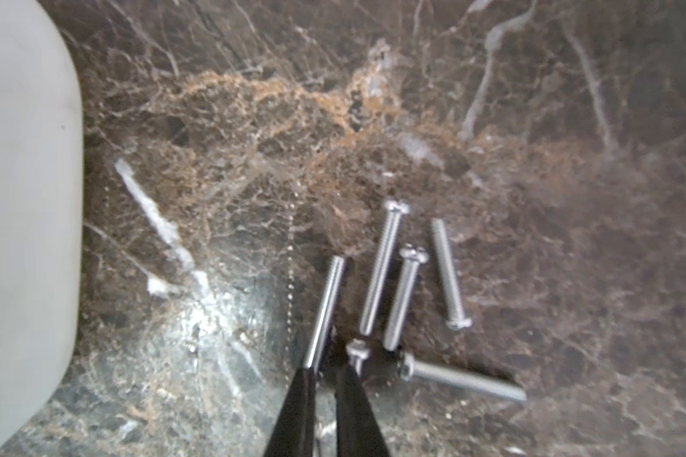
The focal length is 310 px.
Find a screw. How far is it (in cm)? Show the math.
Pixel: (396, 209)
Edge pixels: (370, 334), (398, 201)
Size in the image = sqrt((398 - 370)**2 + (334 - 201)**2) = 136 px
Physical size ~ 4.2 cm
Depth = focal length * physical size / size in the image = 310 * 4.2 / 136 = 9.6 cm
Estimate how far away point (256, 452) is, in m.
0.117
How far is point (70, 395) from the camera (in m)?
0.118
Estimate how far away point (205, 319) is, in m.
0.111
